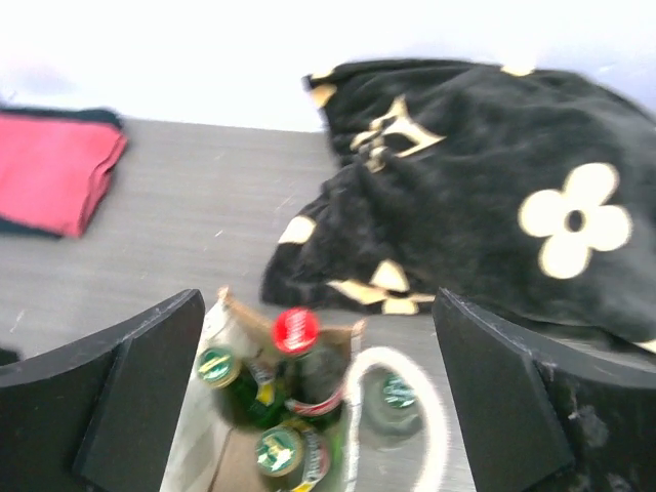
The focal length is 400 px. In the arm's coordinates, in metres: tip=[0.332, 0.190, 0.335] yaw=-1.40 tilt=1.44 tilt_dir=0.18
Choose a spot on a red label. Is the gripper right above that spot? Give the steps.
Red label: pixel (301, 409)
Spot straight below the gripper: (336, 408)
Gap right in the picture: about -0.027 m
Gap up in the picture: about -0.002 m
Picture right, in the arm's axes = (cos(yaw), sin(yaw)) = (cos(-1.40), sin(-1.40)) = (0.170, -0.985)
Picture up, in the arm's axes = (-sin(yaw), cos(yaw)) = (0.985, 0.170)
Move = gap right * picture right + gap up * picture up = -0.027 * (0.170, -0.985) + (-0.002) * (0.985, 0.170) = (-0.007, 0.026) m
Goal = tip + move = (0.332, 0.190) + (-0.007, 0.026) = (0.325, 0.216) m
Distance to move = sqrt((-0.007)^2 + 0.026^2) = 0.027 m
Lined up (within 0.02 m)? 0.027 >= 0.02, so no
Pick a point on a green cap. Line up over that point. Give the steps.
Green cap: pixel (279, 448)
Spot straight below the gripper: (336, 408)
Gap right in the picture: about -0.035 m
Gap up in the picture: about -0.036 m
Picture right, in the arm's axes = (cos(yaw), sin(yaw)) = (cos(-1.40), sin(-1.40)) = (0.170, -0.985)
Picture up, in the arm's axes = (-sin(yaw), cos(yaw)) = (0.985, 0.170)
Move = gap right * picture right + gap up * picture up = -0.035 * (0.170, -0.985) + (-0.036) * (0.985, 0.170) = (-0.041, 0.028) m
Goal = tip + move = (0.332, 0.190) + (-0.041, 0.028) = (0.291, 0.218) m
Distance to move = sqrt((-0.041)^2 + 0.028^2) = 0.050 m
Lined up to begin with (within 0.02 m)? 0.050 >= 0.02, so no
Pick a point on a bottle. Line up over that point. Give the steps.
Bottle: pixel (249, 395)
Spot straight below the gripper: (336, 408)
Gap right in the picture: about -0.069 m
Gap up in the picture: about 0.009 m
Picture right, in the arm's axes = (cos(yaw), sin(yaw)) = (cos(-1.40), sin(-1.40)) = (0.170, -0.985)
Picture up, in the arm's axes = (-sin(yaw), cos(yaw)) = (0.985, 0.170)
Move = gap right * picture right + gap up * picture up = -0.069 * (0.170, -0.985) + 0.009 * (0.985, 0.170) = (-0.003, 0.069) m
Goal = tip + move = (0.332, 0.190) + (-0.003, 0.069) = (0.329, 0.259) m
Distance to move = sqrt((-0.003)^2 + 0.069^2) = 0.069 m
Lined up to begin with (within 0.02 m)? 0.069 >= 0.02, so no
